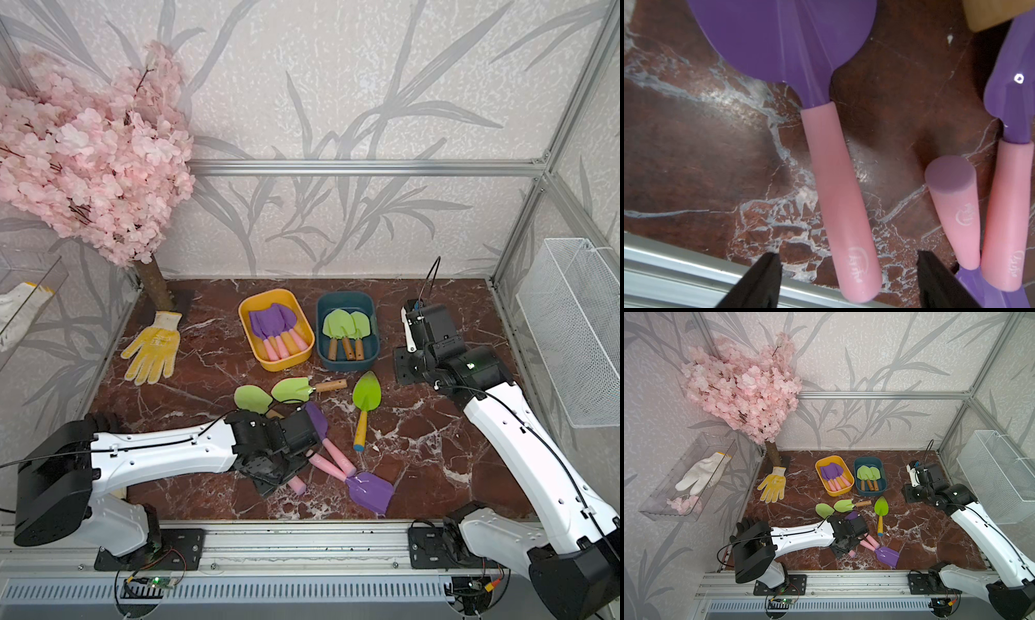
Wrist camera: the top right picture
Tell me if the tool tip is pointed at the purple shovel at (775, 17) with no more than 4 centimetres of miss. Reply YES or NO. NO
What's the remaining forward stroke to the purple shovel at (775, 17) in centimeters? Answer in a sentence. Along the gripper's pointing direction, the purple shovel at (775, 17) lies ahead of the fingertips by 3.7 centimetres.
